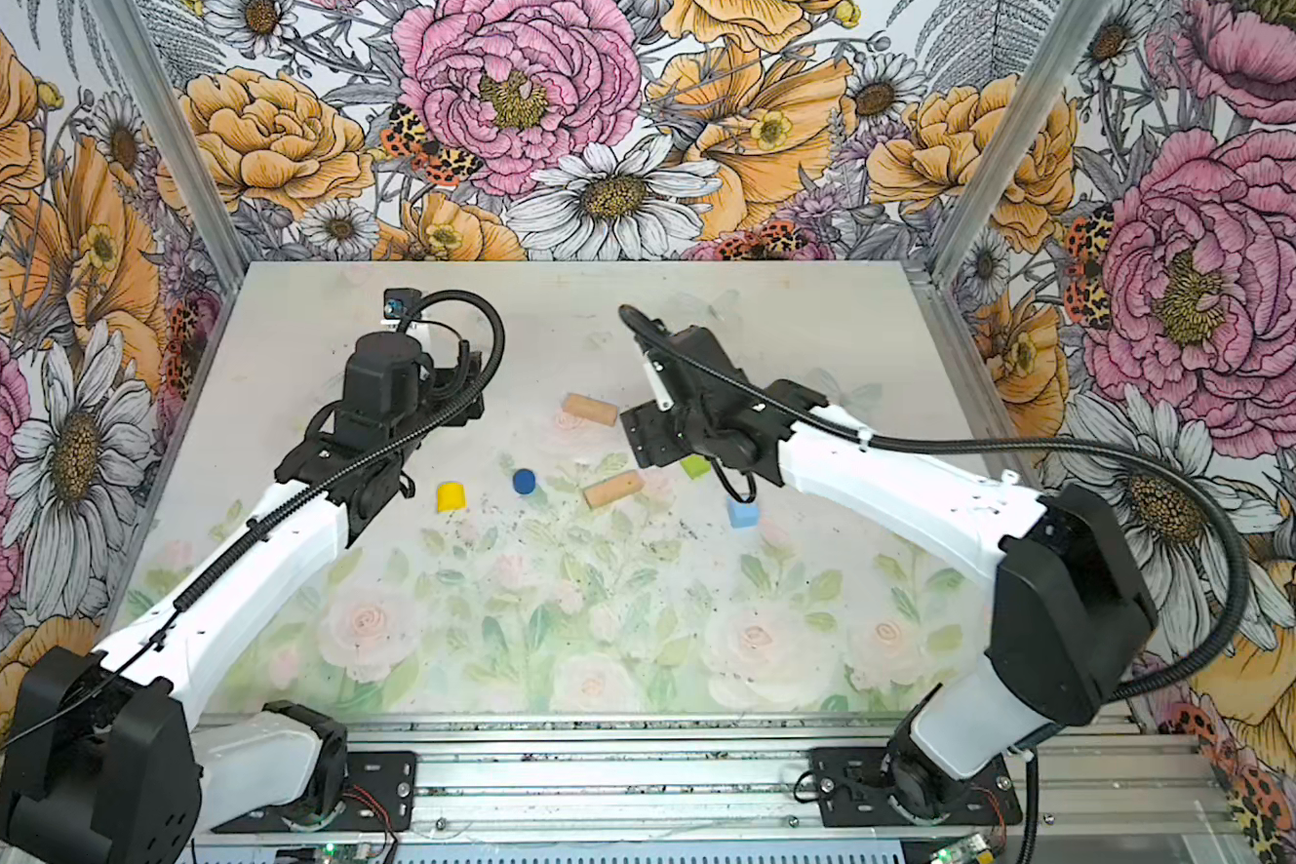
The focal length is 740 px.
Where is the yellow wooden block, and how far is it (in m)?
(451, 495), 0.959 m
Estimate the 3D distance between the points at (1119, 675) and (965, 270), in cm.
90.1
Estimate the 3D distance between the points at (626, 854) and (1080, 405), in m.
0.78
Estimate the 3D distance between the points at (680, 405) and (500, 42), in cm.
55.7
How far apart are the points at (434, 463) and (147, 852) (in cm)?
59.8
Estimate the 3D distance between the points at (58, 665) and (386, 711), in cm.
45.7
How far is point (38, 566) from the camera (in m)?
0.79
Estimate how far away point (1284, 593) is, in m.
0.70
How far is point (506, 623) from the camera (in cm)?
86.3
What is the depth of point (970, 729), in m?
0.59
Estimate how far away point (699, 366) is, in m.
0.66
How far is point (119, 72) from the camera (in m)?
0.94
